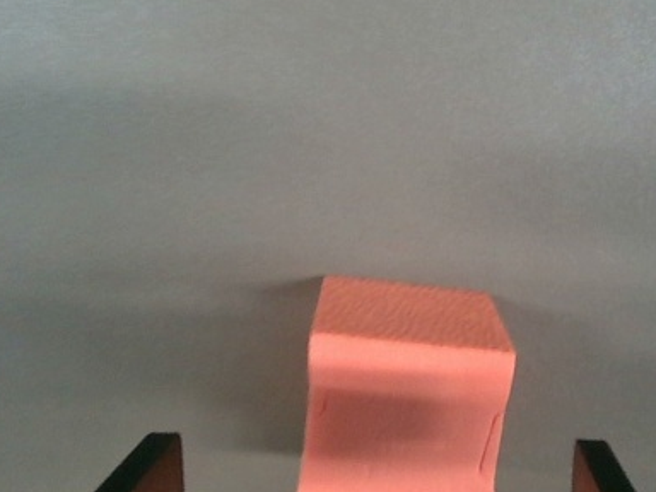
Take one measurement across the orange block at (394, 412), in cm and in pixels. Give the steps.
Real span ≈ 5.2 cm
Edge pixels: (309, 404), (501, 422)
Span in the image = √((501 - 309)² + (422 - 404)²) = 193 px
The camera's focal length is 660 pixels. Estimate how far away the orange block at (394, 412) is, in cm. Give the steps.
Depth = focal length · real span / span in the image = 660 · 5.2 / 193 = 17.8 cm
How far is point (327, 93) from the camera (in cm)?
22.1
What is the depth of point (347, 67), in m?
0.220
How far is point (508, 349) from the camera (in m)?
0.181
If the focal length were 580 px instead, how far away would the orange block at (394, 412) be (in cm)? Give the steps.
Depth = focal length · real span / span in the image = 580 · 5.2 / 193 = 15.6 cm
